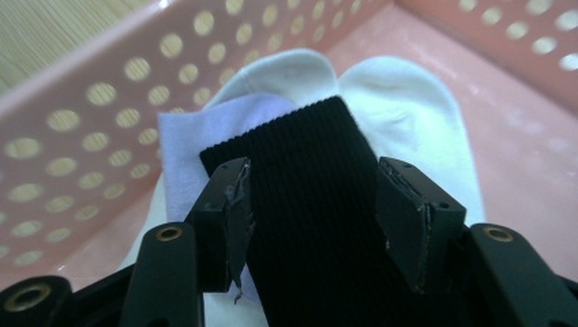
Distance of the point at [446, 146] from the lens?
15.1 centimeters.
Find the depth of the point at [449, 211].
6.8 centimeters.
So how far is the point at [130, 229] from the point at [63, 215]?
3.1 centimeters.
